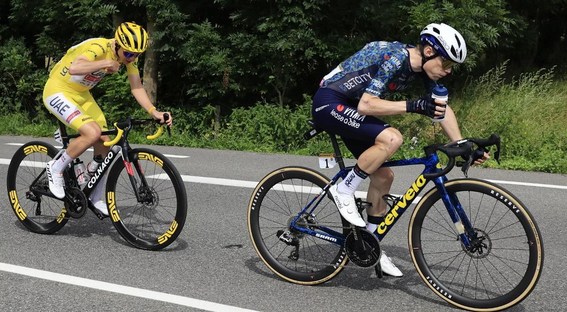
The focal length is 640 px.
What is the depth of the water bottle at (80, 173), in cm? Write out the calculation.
Endpoints: (78, 158), (84, 185)
Physical size ≈ 24.0 cm
Size in pixels = √((84 − 78)² + (185 − 158)²) = 28 px
Distance from the camera = focal length × physical size ÷ size in pixels = 640 × 24.0 ÷ 28 = 548.6 cm
